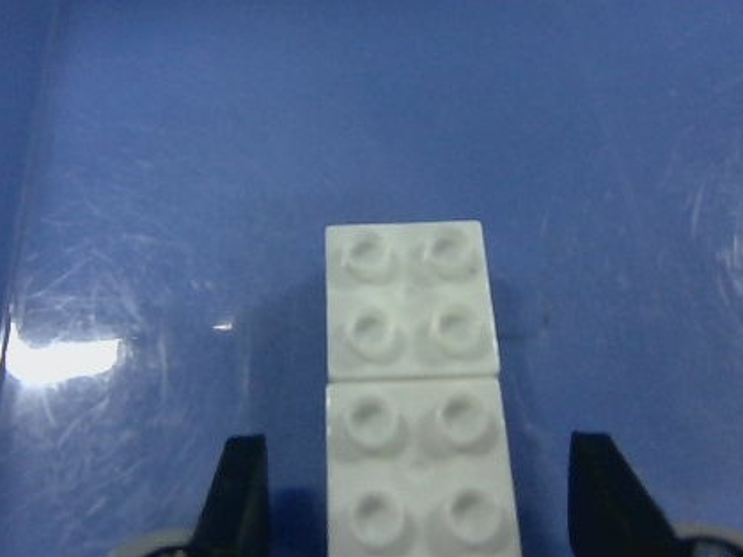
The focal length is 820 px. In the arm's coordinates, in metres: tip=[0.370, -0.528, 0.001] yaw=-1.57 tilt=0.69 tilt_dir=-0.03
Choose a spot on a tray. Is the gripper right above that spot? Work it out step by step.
Tray: at (610, 29)
Going straight down, the gripper lands at: (419, 483)
Gap right in the image ≈ 0.059 m
Gap up in the image ≈ 0.118 m
Image right, in the arm's axes = (cos(yaw), sin(yaw)) = (cos(-1.57), sin(-1.57)) = (0.001, -1.000)
Image up, in the arm's axes = (-sin(yaw), cos(yaw)) = (1.000, 0.001)
Move = gap right × image right + gap up × image up = 0.059 × (0.001, -1.000) + 0.118 × (1.000, 0.001) = (0.118, -0.059) m
Goal = tip + move = (0.370, -0.528) + (0.118, -0.059) = (0.488, -0.587) m
Length of the move = √(0.118² + (-0.059)²) = 0.132 m
Lined up (within 0.02 m)? 0.132 ≥ 0.02, so no
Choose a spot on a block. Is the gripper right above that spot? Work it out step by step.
Block: at (410, 314)
Going straight down, the gripper lands at: (419, 483)
Gap right in the image ≈ -0.002 m
Gap up in the image ≈ 0.026 m
Image right, in the arm's axes = (cos(yaw), sin(yaw)) = (cos(-1.57), sin(-1.57)) = (0.001, -1.000)
Image up, in the arm's axes = (-sin(yaw), cos(yaw)) = (1.000, 0.001)
Move = gap right × image right + gap up × image up = -0.002 × (0.001, -1.000) + 0.026 × (1.000, 0.001) = (0.026, 0.002) m
Goal = tip + move = (0.370, -0.528) + (0.026, 0.002) = (0.396, -0.526) m
Length of the move = √(0.026² + 0.002²) = 0.026 m
Lined up (within 0.02 m)? 0.026 ≥ 0.02, so no
